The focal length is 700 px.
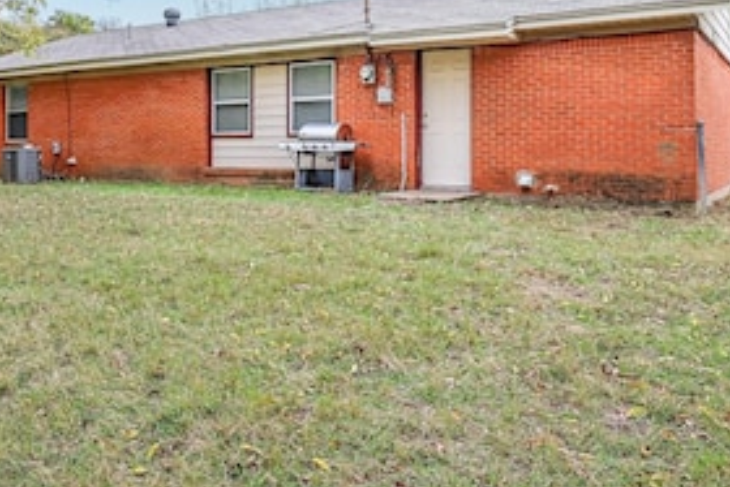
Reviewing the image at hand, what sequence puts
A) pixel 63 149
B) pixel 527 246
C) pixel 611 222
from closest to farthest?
1. pixel 527 246
2. pixel 611 222
3. pixel 63 149

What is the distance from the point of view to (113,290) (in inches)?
187

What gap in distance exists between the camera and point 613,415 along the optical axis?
3.45 m

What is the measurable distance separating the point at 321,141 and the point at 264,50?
75.0 inches

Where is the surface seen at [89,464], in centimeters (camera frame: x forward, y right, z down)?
(274, -108, 84)

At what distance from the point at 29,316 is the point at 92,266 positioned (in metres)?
1.12

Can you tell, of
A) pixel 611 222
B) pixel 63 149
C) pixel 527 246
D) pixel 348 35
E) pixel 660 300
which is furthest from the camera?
pixel 63 149

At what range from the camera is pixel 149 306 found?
4489mm

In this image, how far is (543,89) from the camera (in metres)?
9.39

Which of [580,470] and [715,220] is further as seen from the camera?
[715,220]

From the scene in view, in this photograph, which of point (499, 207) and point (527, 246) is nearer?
point (527, 246)

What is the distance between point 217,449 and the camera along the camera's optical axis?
293 cm

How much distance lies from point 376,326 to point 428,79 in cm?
667

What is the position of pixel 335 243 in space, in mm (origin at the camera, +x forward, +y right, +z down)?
(6313, -308, -39)

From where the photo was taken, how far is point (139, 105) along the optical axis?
40.6 feet

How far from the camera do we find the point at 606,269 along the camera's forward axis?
18.9 ft

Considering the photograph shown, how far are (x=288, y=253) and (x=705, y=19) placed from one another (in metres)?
6.57

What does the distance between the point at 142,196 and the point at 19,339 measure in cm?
589

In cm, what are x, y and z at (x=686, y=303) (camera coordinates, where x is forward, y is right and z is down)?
(504, 200, 32)

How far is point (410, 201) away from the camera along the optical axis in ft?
30.2

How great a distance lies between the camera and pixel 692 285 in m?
5.45

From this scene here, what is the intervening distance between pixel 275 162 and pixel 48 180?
16.2ft

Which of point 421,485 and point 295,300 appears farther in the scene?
point 295,300
